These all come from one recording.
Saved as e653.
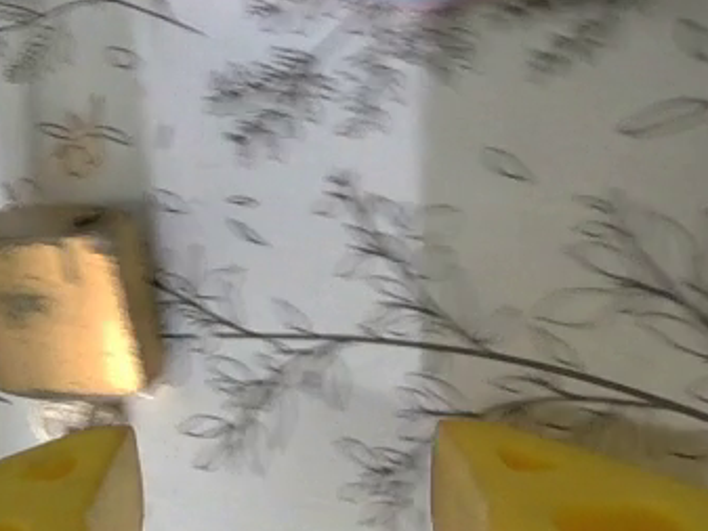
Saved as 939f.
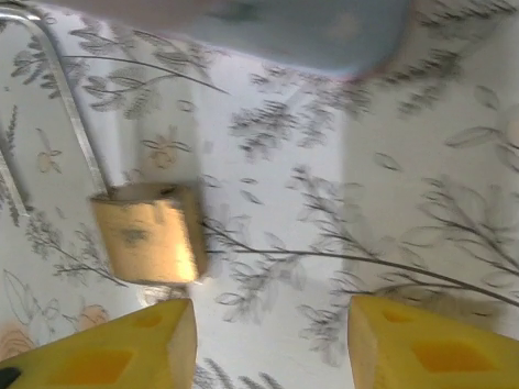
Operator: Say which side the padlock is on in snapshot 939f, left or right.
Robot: left
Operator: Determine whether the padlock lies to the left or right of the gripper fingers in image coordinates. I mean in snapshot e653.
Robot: left
